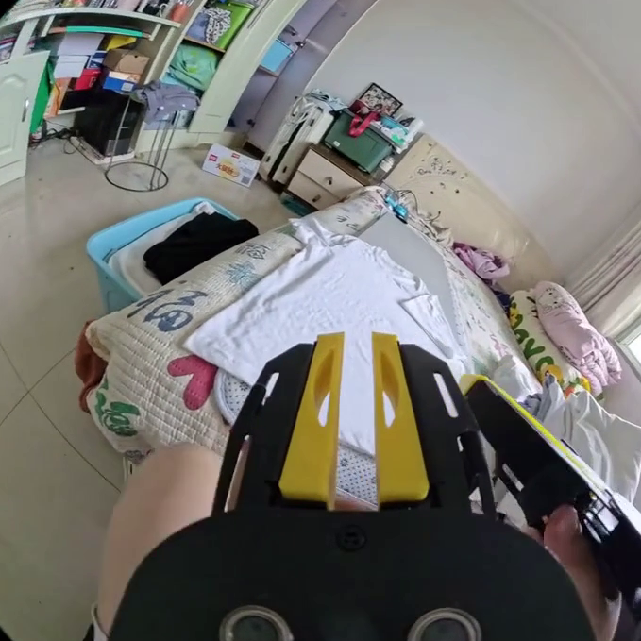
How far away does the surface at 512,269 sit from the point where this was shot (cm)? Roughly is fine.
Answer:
Roughly 201 cm from the viewpoint.
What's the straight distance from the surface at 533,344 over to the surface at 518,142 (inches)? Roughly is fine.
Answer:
I get 68 in.
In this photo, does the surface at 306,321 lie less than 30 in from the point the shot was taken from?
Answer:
Yes.
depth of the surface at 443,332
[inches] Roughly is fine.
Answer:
About 27 in.
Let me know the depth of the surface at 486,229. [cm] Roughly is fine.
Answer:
Estimated at 194 cm.
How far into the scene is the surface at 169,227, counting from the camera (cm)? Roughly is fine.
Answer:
77 cm or so.
